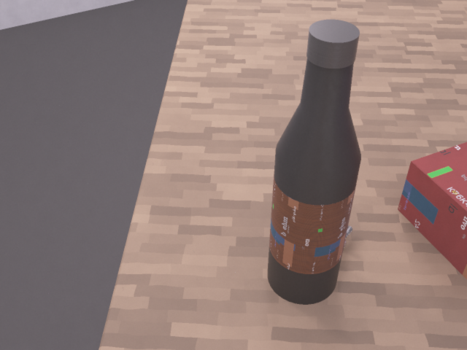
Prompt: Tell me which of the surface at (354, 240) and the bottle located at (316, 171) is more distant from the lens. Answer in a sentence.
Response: Between the surface at (354, 240) and the bottle located at (316, 171), the greater distance from the camera belongs to the surface at (354, 240).

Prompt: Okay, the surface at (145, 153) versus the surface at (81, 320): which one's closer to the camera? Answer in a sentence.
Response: The nearer to the camera, of the surface at (145, 153) and the surface at (81, 320), is the surface at (81, 320).

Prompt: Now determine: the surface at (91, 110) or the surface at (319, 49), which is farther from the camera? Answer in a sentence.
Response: Of the surface at (91, 110) and the surface at (319, 49), the more remote from the camera is the surface at (91, 110).

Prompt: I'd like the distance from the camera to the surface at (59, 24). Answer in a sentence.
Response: The surface at (59, 24) appears at a camera distance of 2.69 m.

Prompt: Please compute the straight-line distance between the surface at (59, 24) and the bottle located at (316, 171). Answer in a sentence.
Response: A straight line from the surface at (59, 24) to the bottle located at (316, 171) would be 2.59 m long.

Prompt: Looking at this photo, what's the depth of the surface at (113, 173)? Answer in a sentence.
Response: The image puts the surface at (113, 173) at a depth of 1.87 m.

